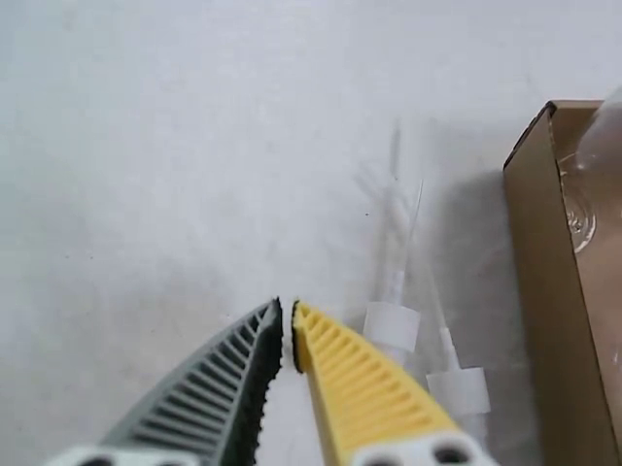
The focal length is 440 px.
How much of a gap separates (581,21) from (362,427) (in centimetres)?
28.8

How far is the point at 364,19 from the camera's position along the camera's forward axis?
261 millimetres

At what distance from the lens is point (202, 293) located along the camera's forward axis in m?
0.195

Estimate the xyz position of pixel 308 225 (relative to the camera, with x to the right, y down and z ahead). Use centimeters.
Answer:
(-0.1, -0.4, 20.9)

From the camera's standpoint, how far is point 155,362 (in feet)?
0.604

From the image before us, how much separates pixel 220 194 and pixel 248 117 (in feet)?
0.155

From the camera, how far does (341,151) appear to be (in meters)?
0.225

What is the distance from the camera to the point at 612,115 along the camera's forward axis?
0.488ft

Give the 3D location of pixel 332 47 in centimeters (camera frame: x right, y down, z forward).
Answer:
(1.2, -10.8, 25.3)

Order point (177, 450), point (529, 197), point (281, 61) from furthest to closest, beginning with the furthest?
point (281, 61) → point (529, 197) → point (177, 450)

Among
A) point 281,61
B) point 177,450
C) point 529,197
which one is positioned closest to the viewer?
point 177,450

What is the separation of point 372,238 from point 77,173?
14.9 cm

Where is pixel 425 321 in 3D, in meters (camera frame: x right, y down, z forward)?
(0.050, 0.038, 0.192)

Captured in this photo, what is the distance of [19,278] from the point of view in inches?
7.77

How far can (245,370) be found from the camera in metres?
0.099

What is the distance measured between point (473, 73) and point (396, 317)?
15.1cm

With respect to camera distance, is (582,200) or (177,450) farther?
(582,200)

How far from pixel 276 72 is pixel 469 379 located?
7.21 inches

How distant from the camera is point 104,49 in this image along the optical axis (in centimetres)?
25.0

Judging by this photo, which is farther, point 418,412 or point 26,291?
point 26,291

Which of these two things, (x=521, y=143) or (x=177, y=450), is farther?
(x=521, y=143)

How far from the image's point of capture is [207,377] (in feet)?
0.318

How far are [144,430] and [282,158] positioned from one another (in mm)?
160
